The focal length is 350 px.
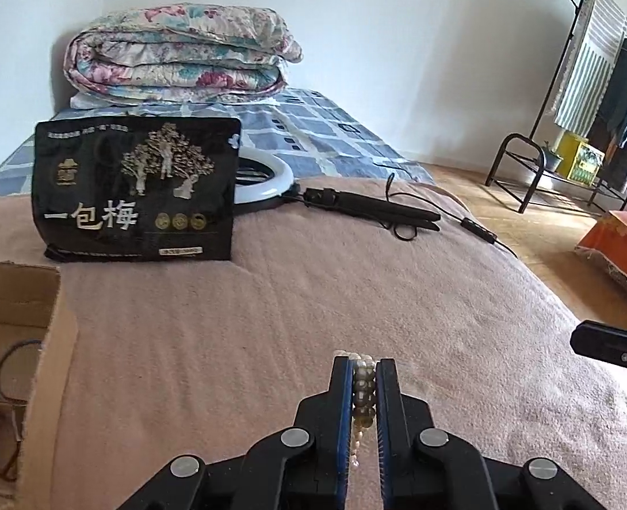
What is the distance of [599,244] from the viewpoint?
1.272m

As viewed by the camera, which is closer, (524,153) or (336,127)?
(336,127)

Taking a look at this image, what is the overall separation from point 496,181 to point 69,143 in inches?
81.37

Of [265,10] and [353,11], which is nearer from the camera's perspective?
[265,10]

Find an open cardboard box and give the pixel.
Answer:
(50,363)

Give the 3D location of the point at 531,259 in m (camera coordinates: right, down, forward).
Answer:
(0.876, 0.009, 1.249)

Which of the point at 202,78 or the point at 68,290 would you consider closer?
the point at 68,290

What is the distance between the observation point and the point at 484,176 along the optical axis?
2031mm

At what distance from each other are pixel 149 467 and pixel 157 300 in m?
0.163

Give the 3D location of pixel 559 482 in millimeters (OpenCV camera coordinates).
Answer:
(51, 48, 50)

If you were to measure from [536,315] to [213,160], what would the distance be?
0.431 meters

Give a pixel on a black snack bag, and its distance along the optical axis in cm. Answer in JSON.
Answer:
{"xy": [135, 190], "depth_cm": 32.6}

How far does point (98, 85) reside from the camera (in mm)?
804

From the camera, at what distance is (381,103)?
1666 mm

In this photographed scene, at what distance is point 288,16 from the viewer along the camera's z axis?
1.276 meters

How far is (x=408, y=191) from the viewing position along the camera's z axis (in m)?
0.629

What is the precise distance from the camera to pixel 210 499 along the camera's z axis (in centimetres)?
6.4

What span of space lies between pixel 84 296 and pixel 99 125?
0.541 ft

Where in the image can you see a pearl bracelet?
(363,392)

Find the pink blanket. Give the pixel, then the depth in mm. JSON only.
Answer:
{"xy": [257, 330], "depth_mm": 308}

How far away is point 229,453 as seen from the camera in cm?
20.9

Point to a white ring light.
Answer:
(263, 177)
